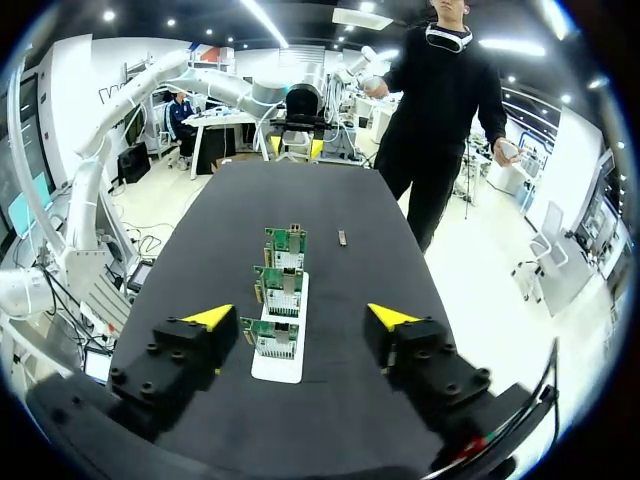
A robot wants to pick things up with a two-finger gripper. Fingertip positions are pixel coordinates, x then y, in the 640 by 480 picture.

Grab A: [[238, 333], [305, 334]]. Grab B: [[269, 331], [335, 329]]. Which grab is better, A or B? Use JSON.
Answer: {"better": "A", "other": "finger_hits_object"}

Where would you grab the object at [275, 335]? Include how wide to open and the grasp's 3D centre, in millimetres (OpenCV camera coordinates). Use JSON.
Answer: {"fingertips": [[237, 330], [306, 336]], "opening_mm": 82, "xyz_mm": [-43, 117, 224]}

